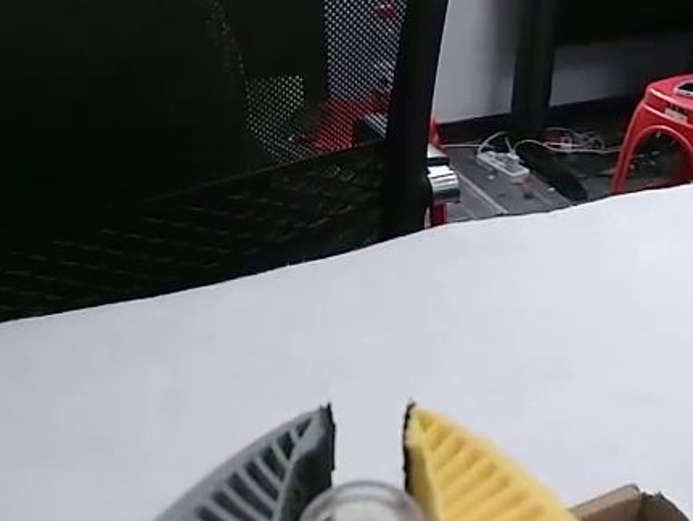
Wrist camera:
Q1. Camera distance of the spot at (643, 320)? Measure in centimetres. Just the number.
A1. 32.3

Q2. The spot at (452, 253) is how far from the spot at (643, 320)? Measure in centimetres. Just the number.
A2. 9.9

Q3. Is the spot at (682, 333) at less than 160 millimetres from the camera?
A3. no

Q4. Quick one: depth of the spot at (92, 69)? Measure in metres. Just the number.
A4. 0.505

